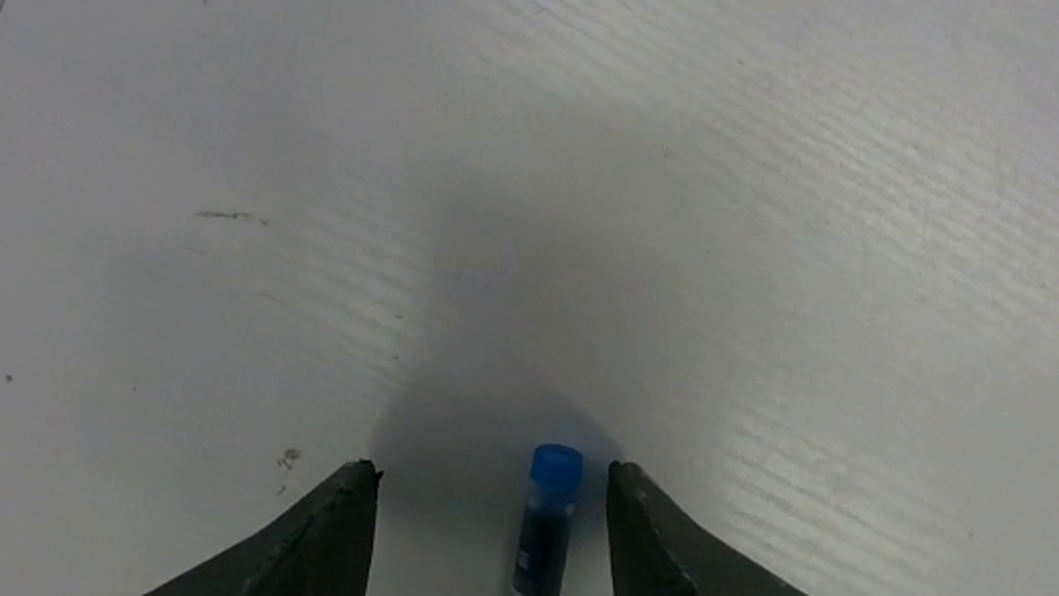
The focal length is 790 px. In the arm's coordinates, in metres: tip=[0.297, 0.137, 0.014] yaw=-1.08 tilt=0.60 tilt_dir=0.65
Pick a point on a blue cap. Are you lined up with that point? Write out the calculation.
Blue cap: at (558, 465)
Where the gripper would land if lowered straight down: (504, 465)
Error right in the image ≈ 0.011 m
Error up in the image ≈ 0.003 m
Image right, in the arm's axes = (cos(yaw), sin(yaw)) = (cos(-1.08), sin(-1.08)) = (0.471, -0.882)
Image up, in the arm's axes = (-sin(yaw), cos(yaw)) = (0.882, 0.471)
Move = error right × image right + error up × image up = 0.011 × (0.471, -0.882) + 0.003 × (0.882, 0.471) = (0.008, -0.008) m
Target = tip + move = (0.297, 0.137) + (0.008, -0.008) = (0.305, 0.129) m
Distance to move = √(0.008² + (-0.008)²) = 0.011 m
Lined up (within 0.02 m)? 0.011 < 0.02, so yes
